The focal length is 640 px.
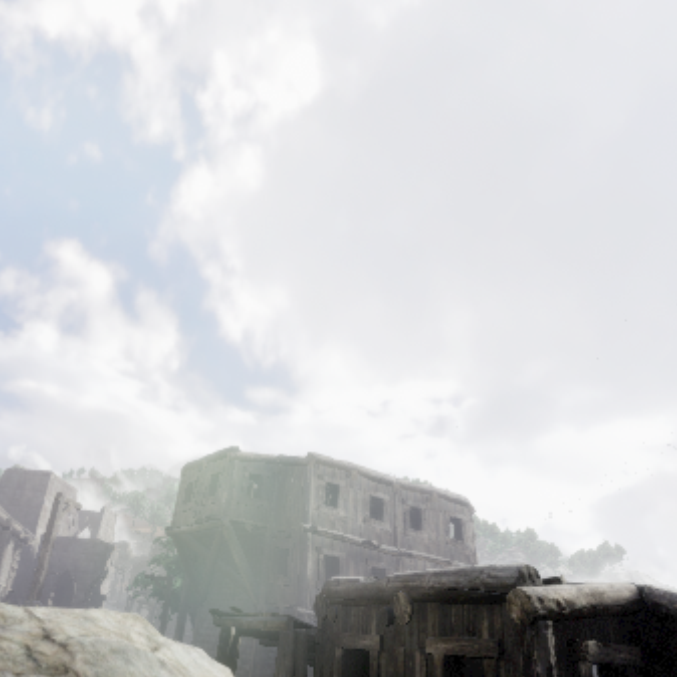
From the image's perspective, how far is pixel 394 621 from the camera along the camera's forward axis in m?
11.1

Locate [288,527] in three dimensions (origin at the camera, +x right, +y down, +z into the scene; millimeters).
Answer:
(-2244, 7416, 26486)

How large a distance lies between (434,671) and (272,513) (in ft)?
59.2

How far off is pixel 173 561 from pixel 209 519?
19632 millimetres

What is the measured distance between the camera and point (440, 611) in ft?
34.4

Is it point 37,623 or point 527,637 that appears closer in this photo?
point 37,623

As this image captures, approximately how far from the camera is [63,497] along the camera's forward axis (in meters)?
22.8

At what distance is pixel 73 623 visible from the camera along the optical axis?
6241mm

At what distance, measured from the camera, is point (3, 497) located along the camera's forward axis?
49229 millimetres

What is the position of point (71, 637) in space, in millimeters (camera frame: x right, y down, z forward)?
(-2462, 2726, 5846)

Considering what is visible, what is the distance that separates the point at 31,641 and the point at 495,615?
20.8ft

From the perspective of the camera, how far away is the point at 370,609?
11.7 meters

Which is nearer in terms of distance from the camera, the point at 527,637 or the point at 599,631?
the point at 527,637

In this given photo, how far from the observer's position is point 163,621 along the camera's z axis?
108 ft

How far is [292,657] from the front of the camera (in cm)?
1207

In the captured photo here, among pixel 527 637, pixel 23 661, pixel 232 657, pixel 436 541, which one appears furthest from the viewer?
pixel 436 541

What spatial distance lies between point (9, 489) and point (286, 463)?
108ft

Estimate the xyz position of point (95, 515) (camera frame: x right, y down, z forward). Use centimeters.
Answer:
(-2601, 1885, 6698)

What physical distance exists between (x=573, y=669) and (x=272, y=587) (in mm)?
18510

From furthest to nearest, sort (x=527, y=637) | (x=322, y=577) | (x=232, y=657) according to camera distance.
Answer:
1. (x=322, y=577)
2. (x=232, y=657)
3. (x=527, y=637)

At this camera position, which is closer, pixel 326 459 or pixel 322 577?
pixel 322 577

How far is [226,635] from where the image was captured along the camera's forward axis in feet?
46.2

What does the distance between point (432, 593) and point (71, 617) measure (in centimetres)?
584
